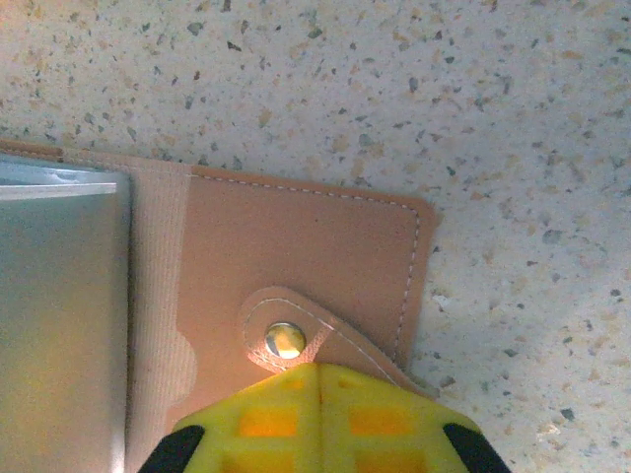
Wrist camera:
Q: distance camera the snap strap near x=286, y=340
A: 9.6cm
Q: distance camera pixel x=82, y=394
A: 9.7cm
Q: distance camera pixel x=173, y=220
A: 10.4cm
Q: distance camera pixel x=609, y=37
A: 7.5cm
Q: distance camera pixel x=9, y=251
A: 7.3cm
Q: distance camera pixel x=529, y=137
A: 8.1cm
